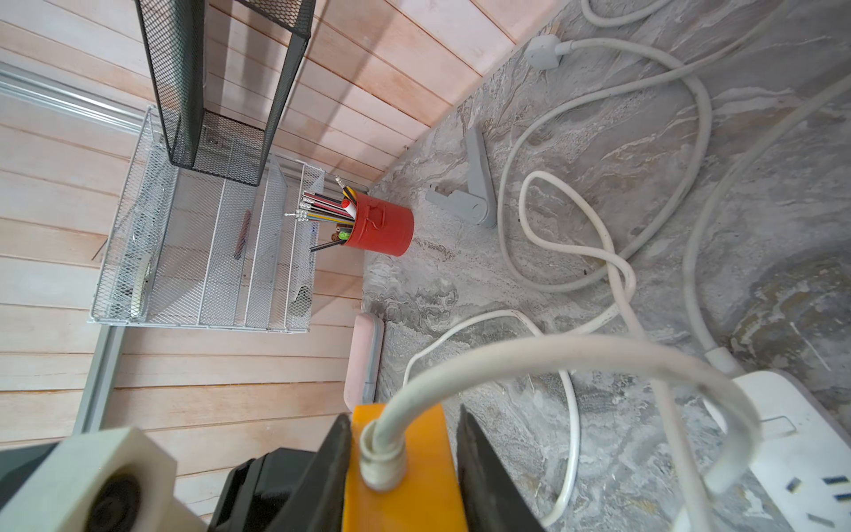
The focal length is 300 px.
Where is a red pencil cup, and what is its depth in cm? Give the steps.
Position in the image: (382, 231)
Edge pixels: (375, 251), (388, 202)
Span in the image = √((388 − 375)² + (251 − 202)²) = 51 px
Actual span ≈ 8.5 cm
Distance from the camera = focal length × actual span / span in the image = 300 × 8.5 / 51 = 50.0 cm
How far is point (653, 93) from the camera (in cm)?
25.4
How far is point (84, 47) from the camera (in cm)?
45.2
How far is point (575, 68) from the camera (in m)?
0.320
